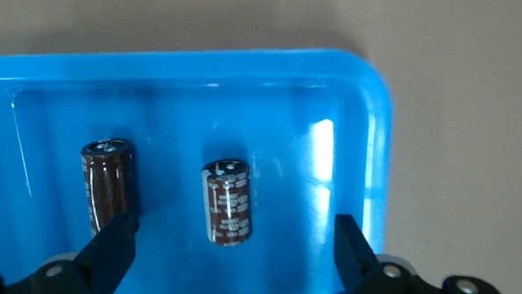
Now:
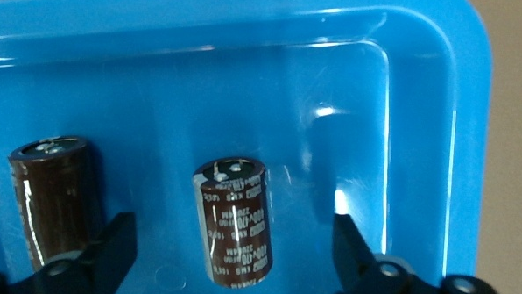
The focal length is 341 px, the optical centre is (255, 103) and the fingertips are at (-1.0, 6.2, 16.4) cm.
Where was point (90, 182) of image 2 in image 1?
[131, 172]
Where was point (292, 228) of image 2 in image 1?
[268, 209]
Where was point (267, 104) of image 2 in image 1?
[254, 124]
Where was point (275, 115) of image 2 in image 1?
[259, 132]
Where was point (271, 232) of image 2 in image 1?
[252, 210]
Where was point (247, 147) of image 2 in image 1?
[239, 152]
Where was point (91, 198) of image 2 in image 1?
[130, 182]
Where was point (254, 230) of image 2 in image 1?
[240, 208]
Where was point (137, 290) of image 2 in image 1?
[156, 250]
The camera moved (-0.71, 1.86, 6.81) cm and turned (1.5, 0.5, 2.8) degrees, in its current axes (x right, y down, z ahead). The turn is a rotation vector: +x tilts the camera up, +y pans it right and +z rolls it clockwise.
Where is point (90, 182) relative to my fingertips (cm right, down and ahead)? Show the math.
Same point in image 1: (131, 172)
Lens distortion: small
With the camera's turn undone = (131, 172) rotated by (-1.5, -0.5, -2.8) degrees = (131, 188)
Parallax in x = 131 - 90 = 41 px
Pixels from centre = 131 - 255 = -124 px
Depth = (focal length * move right - pixels from centre * move ahead) / parallax = (341 * (-0.71) - (-124) * 6.81) / 41 = (-242.11 - (-844.44)) / 41 = 602.33 / 41 = 14.7 cm
Right of the camera = (x - centre x) * depth / focal length = (90 - 255) * 14.7 / 341 = -7.1 cm
Down from the camera = (y - centre y) * depth / focal length = (182 - 103) * 14.7 / 341 = 3.4 cm
Offset = (right, down, depth) - fingertips = (-7.1, 3.4, 14.7) - (-1.0, 6.2, 16.4) = (-6.1, -2.8, -1.7) cm
If I closed now, would that point be between the fingertips? no
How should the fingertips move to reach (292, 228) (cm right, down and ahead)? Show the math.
Same point in image 1: (268, 209)
Lens distortion: small
With the camera's turn undone = (268, 209) rotated by (-1.5, -0.5, -2.8) degrees = (271, 218)
Parallax in x = 271 - 292 = -21 px
Pixels from centre = 271 - 255 = 16 px
Depth = (focal length * move right - pixels from centre * move ahead) / parallax = (341 * (-0.71) - 16 * 6.81) / (-21) = (-242.11 - 108.96) / (-21) = -351.07 / (-21) = 16.7 cm
Right of the camera = (x - centre x) * depth / focal length = (292 - 255) * 16.7 / 341 = 1.8 cm
Down from the camera = (y - centre y) * depth / focal length = (228 - 103) * 16.7 / 341 = 6.1 cm
Offset = (right, down, depth) - fingertips = (1.8, 6.1, 16.7) - (-1.0, 6.2, 16.4) = (2.8, -0.1, 0.3) cm
If I closed now, would that point be between the fingertips? maybe
